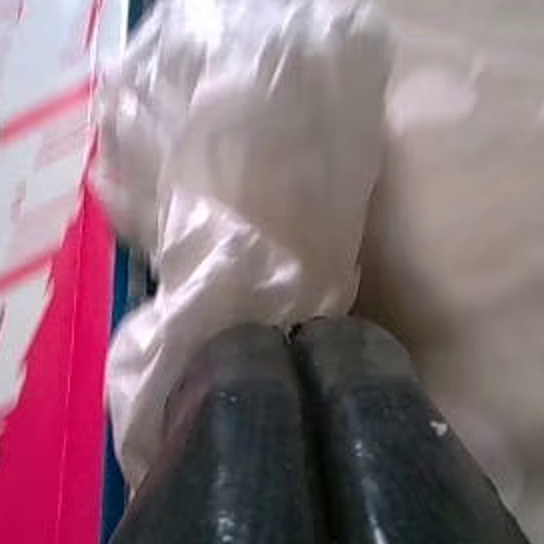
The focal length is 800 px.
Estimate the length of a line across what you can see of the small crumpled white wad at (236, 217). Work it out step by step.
Real size ≈ 4.0 cm
Endpoints: (106, 208), (365, 226)
Size in pixels = √((365 - 106)² + (226 - 208)²) = 260 px
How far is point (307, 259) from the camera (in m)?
0.11
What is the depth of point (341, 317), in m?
0.11
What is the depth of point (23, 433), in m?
0.12
